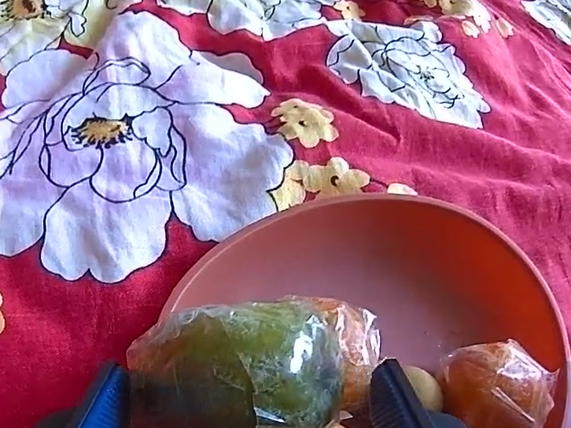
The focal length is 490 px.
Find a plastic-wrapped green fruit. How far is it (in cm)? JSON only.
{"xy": [228, 381], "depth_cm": 10.1}
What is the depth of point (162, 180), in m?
0.19
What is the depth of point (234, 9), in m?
0.27
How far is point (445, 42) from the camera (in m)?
0.28
